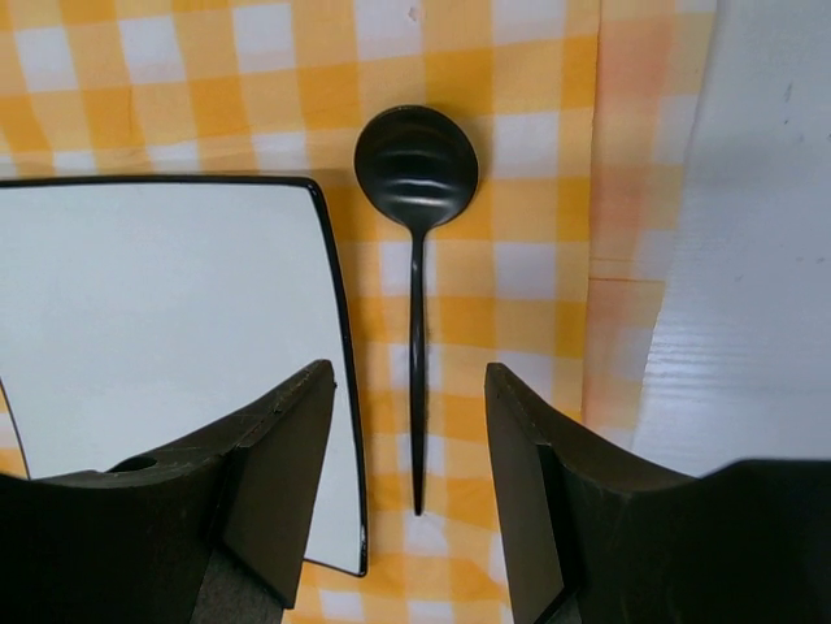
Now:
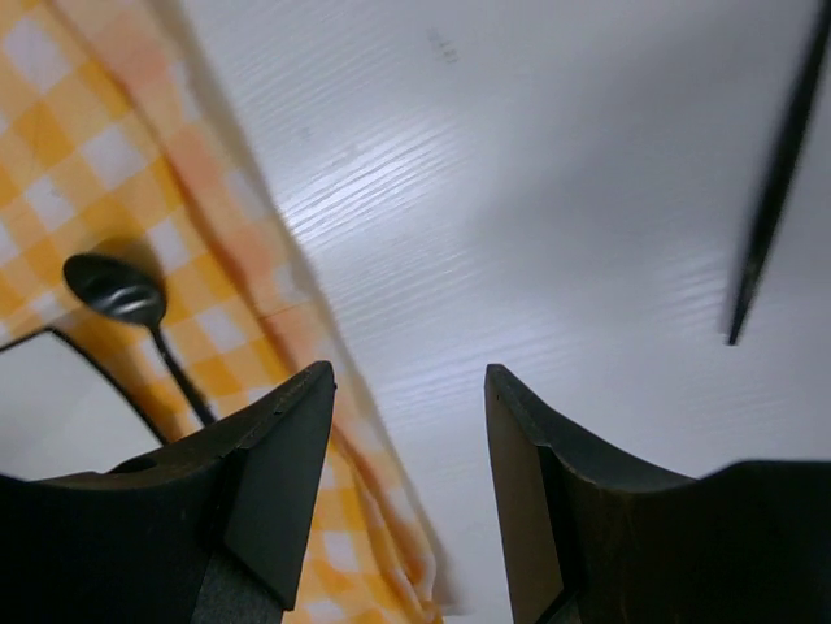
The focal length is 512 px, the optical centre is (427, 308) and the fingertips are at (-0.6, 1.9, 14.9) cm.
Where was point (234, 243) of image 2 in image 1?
[610, 179]
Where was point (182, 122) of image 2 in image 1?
[668, 11]
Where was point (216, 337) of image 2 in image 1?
[508, 277]
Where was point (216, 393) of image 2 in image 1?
[451, 338]
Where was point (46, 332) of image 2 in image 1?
[298, 183]
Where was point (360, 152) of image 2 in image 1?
out of view
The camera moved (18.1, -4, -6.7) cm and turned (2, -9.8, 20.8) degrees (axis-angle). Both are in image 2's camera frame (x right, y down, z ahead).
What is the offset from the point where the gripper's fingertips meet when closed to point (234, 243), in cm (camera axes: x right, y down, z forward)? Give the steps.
Same point in image 1: (610, 179)
Lens distortion: small
Without the rotation = (610, 179) rotated by (-2, 9.8, -20.8) degrees = (651, 113)
Shift in x = 651 - 234 = 417 px
Pixels from centre = 651 - 427 = 224 px
Depth = (focal length × move right - pixels from centre × move ahead) / shift = (512 × 18.1 - 224 × (-6.7)) / 417 = (9267.2 - (-1500.8)) / 417 = 10768 / 417 = 25.8 cm
Right of the camera = (x - centre x) × depth / focal length = (234 - 427) × 25.8 / 512 = -9.7 cm
Down from the camera = (y - centre y) × depth / focal length = (243 - 308) × 25.8 / 512 = -3.3 cm
From the fingertips = (right, down, depth) - fingertips = (-9.7, -3.3, 25.8) - (-0.6, 1.9, 14.9) = (-9.1, -5.2, 10.9) cm
Is that point where the fingertips would close? no
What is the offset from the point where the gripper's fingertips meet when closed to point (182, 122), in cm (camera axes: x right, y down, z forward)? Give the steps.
Same point in image 1: (668, 11)
Lens distortion: small
Without the rotation = (668, 11) rotated by (-2, 9.8, -20.8) degrees = (645, -74)
Shift in x = 645 - 182 = 463 px
Pixels from centre = 645 - 427 = 218 px
Depth = (focal length × move right - pixels from centre × move ahead) / shift = (512 × 18.1 - 218 × (-6.7)) / 463 = (9267.2 - (-1460.6)) / 463 = 10727.8 / 463 = 23.2 cm
Right of the camera ≈ -11.2 cm
Down from the camera ≈ -8.5 cm
From the fingertips = (right, down, depth) - fingertips = (-11.2, -8.5, 23.2) - (-0.6, 1.9, 14.9) = (-10.6, -10.4, 8.3) cm
Is that point where the fingertips would close? no
